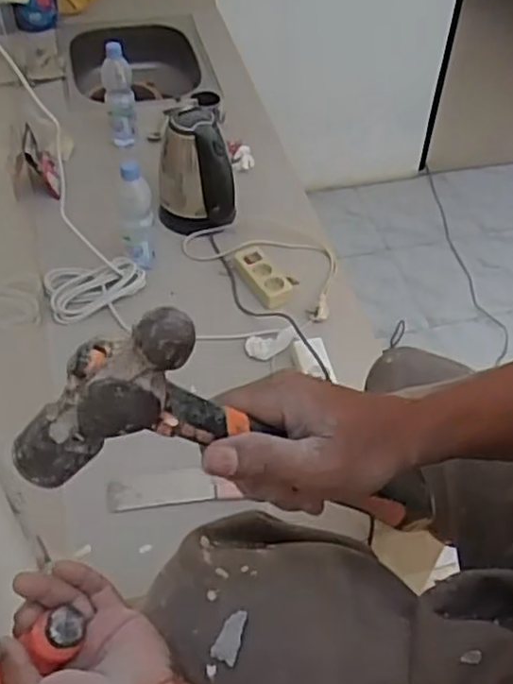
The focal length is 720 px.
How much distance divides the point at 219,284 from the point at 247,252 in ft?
0.28

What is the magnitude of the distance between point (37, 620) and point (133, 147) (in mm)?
1423

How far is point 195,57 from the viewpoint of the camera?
2.25 m

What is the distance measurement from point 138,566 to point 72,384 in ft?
2.60

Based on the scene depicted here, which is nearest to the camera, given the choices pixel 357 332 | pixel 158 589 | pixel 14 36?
pixel 158 589

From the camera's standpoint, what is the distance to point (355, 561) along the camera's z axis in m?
0.56

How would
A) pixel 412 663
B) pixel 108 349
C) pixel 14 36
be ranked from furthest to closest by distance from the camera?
pixel 14 36 > pixel 412 663 > pixel 108 349

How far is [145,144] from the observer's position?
5.732ft

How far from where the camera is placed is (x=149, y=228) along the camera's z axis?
1364mm

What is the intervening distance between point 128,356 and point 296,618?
10.13 inches

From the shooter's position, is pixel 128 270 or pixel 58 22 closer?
pixel 128 270

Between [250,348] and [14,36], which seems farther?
[14,36]

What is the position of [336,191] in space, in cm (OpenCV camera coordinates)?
(31.8, -59.6, 283.4)

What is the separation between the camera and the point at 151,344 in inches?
12.31

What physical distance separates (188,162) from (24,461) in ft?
4.03

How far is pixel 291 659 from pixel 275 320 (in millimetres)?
916

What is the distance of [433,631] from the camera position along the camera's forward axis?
1.648 feet

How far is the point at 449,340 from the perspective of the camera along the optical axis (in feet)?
7.83

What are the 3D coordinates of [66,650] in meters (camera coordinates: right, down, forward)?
(-0.118, 0.192, 0.456)

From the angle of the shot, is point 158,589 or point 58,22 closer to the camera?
point 158,589

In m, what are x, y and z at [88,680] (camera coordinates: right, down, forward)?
(-0.099, 0.200, 0.431)

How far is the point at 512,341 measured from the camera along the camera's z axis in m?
2.35

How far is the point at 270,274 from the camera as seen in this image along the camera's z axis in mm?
1395
